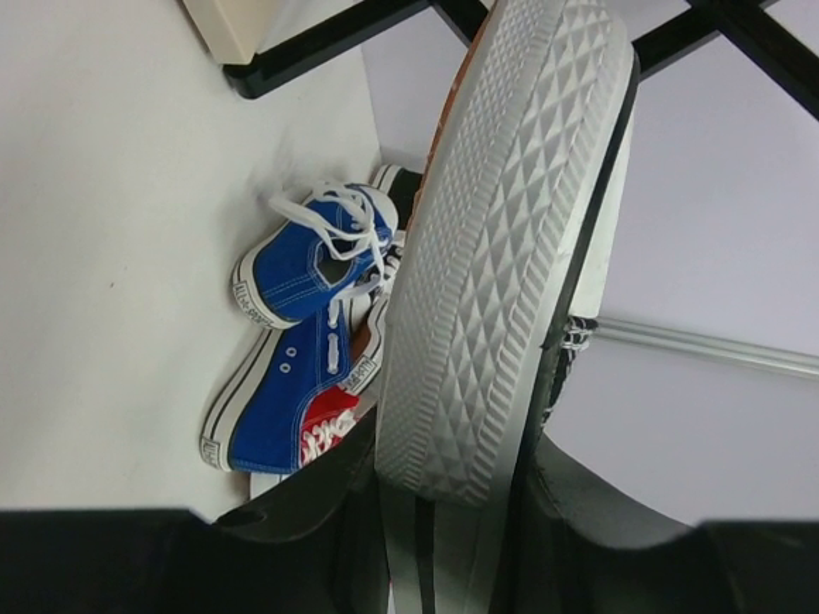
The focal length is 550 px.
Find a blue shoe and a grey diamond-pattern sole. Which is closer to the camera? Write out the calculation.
Blue shoe: at (335, 236), depth ≈ 45.0 cm
Grey diamond-pattern sole: at (533, 116), depth ≈ 8.0 cm
Compare the depths: 8.0 < 45.0
Closer: grey diamond-pattern sole
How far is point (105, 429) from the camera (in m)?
0.326
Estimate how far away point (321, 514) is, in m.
0.073
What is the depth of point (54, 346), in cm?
28.0
